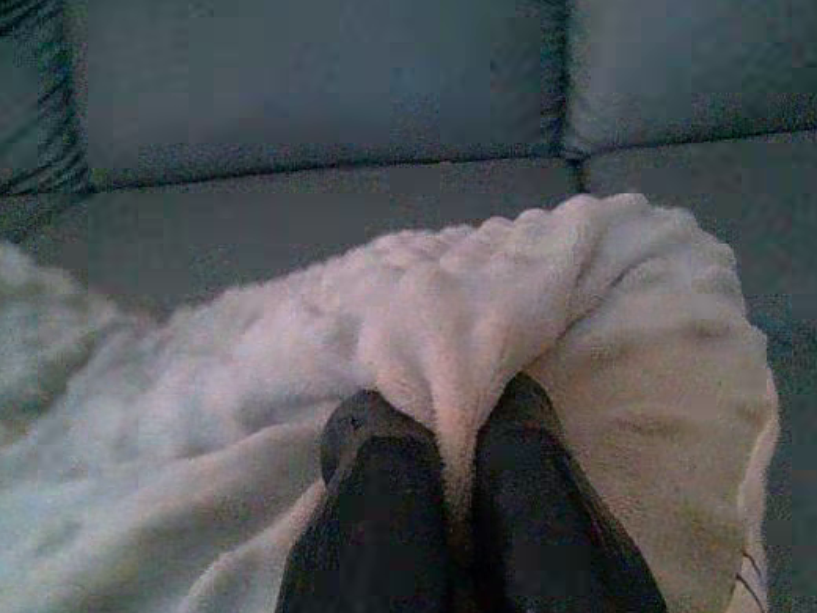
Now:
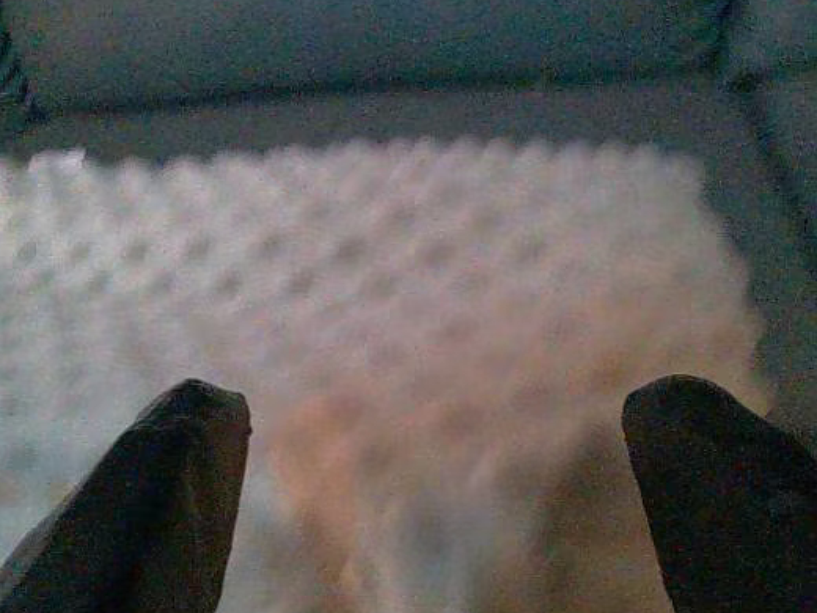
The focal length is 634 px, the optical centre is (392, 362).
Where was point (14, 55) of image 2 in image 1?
[81, 141]
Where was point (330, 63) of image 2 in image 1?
[305, 155]
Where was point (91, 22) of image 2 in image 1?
[141, 126]
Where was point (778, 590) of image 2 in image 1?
on the gripper
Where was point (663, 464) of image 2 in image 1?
on the gripper
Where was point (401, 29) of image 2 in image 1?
[351, 135]
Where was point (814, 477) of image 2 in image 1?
on the gripper
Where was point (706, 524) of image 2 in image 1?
on the gripper
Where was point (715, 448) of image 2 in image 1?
on the gripper
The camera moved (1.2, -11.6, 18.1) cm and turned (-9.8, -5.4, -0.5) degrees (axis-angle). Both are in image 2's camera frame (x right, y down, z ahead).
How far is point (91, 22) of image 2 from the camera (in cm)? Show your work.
Match in image 1: (141, 126)
Lens distortion: small
Corrected for the turn = (141, 126) rotated by (9.8, 5.4, 0.5) degrees = (193, 1)
Parallax in x = 193 − 91 = 102 px
Pixels from centre = 193 − 392 = -199 px
Depth = (focal length × move right − pixels from centre × move ahead) ÷ parallax = (634 × 1.2 − (-199) × 18.1) ÷ 102 = (760.8 − (-3601.9)) ÷ 102 = 4362.7 ÷ 102 = 42.8 cm
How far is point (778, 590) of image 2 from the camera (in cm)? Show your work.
Match in image 1: it moves with the camera, so can't triangulate
Estimated depth ≈ 6.4 cm
